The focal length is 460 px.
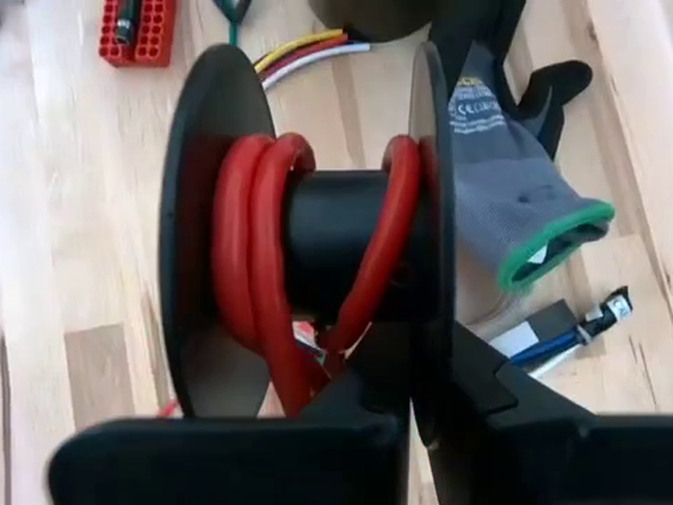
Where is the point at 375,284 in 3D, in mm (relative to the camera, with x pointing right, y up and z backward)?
(7, -6, -83)

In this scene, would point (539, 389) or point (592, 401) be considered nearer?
point (539, 389)

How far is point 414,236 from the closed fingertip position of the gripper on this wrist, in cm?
3.0

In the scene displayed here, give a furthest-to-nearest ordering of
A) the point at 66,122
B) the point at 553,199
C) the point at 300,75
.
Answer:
the point at 66,122, the point at 300,75, the point at 553,199

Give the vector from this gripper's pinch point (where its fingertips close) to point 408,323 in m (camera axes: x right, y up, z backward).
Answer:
(-0.003, 0.004, 0.019)

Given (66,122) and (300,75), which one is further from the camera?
(66,122)

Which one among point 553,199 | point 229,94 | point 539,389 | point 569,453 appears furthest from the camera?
point 553,199

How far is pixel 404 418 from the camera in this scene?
0.061 m

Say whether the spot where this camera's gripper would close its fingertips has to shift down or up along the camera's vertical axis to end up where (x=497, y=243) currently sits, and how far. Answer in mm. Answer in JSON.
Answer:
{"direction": "up", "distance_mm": 22}

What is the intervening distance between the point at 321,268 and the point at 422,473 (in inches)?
9.46

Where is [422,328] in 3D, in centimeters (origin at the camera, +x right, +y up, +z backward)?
(1.6, -1.4, -8.5)

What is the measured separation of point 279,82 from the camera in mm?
315

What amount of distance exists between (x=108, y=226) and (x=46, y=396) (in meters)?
0.124

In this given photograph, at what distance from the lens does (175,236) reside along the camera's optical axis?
0.076m

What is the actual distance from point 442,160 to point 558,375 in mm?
253

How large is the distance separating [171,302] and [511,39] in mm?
276

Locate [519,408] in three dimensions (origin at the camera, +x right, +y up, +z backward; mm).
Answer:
(24, -20, -58)

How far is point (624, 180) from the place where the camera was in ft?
0.906

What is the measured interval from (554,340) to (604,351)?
4.2 centimetres

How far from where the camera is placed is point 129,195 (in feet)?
1.075

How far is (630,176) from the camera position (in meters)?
0.276

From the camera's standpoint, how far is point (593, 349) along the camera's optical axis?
0.271 meters

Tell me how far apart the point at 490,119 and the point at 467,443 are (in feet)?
0.737

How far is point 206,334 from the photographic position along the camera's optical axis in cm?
8.5

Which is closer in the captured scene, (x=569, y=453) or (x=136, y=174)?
(x=569, y=453)

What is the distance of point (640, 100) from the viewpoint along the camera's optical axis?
279 millimetres

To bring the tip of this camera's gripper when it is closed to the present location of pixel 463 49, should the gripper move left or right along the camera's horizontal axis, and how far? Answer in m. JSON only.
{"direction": "right", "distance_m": 0.050}
